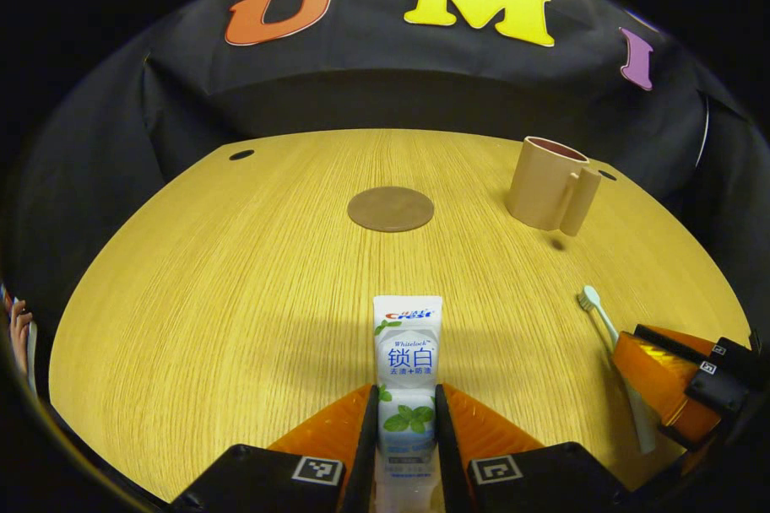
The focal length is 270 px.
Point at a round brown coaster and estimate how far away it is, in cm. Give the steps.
Pixel: (387, 207)
Edge pixels: (347, 209), (433, 209)
Span in pixels = 433 − 347 = 86 px
Real span ≈ 9.0 cm
Distance from the camera = focal length × real span ÷ span in pixels = 270 × 9.0 ÷ 86 = 28.3 cm
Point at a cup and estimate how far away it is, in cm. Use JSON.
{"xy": [556, 182], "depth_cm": 20.7}
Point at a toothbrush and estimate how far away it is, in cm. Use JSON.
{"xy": [586, 299], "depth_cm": 19.0}
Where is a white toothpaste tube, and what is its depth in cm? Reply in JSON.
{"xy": [406, 313], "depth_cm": 14.1}
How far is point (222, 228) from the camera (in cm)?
23.9
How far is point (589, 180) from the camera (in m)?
0.179
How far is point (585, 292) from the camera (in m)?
0.191
